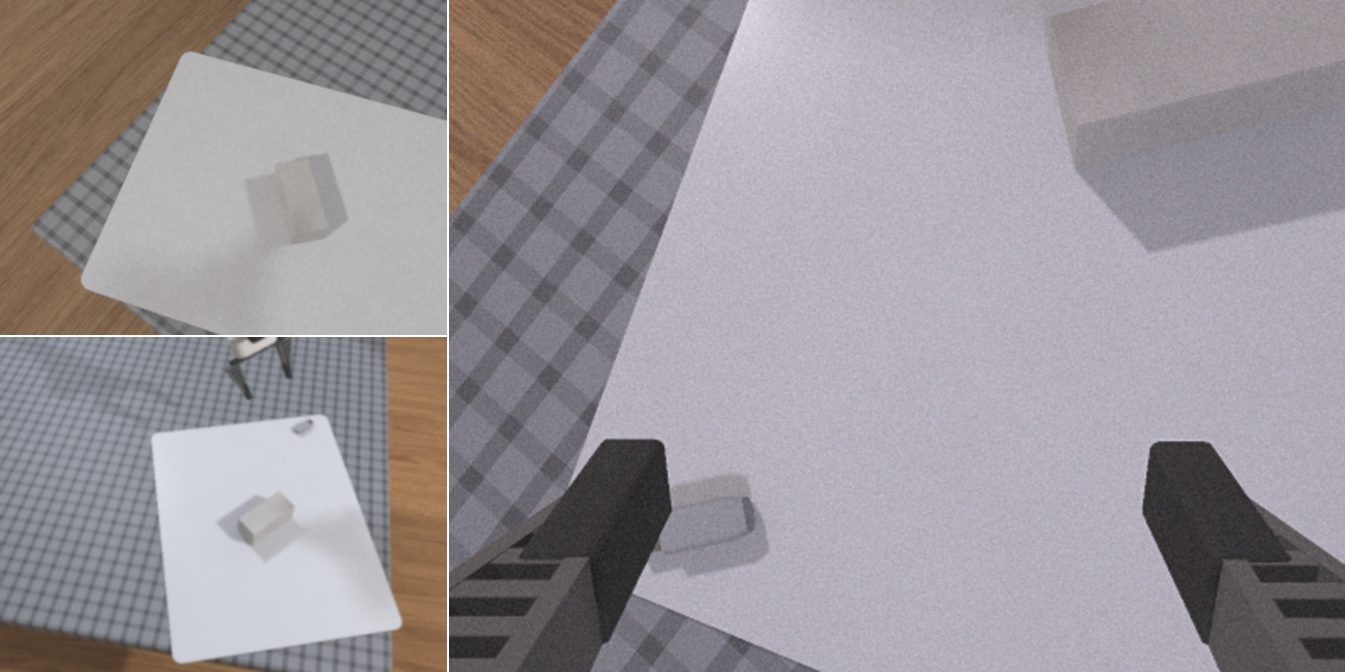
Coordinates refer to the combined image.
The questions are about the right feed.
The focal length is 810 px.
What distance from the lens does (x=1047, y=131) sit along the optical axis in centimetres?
29.3

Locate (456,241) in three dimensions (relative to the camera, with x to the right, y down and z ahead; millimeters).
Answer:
(-179, -39, 336)

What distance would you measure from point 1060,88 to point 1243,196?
2.87 inches

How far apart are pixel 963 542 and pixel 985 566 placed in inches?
0.42

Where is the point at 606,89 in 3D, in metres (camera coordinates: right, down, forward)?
(-0.118, -0.100, 0.333)

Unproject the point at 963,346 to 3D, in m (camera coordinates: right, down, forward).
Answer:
(0.024, 0.004, 0.287)

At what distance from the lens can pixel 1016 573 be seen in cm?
27.2

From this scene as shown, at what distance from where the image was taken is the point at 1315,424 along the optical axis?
0.855 ft

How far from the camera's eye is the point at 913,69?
306 mm

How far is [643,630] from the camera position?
0.296 meters

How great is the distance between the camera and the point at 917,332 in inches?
11.45

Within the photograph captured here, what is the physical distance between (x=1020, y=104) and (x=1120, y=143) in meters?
0.044

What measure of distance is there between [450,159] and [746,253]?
99.3cm

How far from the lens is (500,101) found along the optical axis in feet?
3.644

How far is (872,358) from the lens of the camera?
0.293 m

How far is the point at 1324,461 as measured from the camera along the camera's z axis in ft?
0.848

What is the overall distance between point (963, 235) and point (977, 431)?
0.233 ft
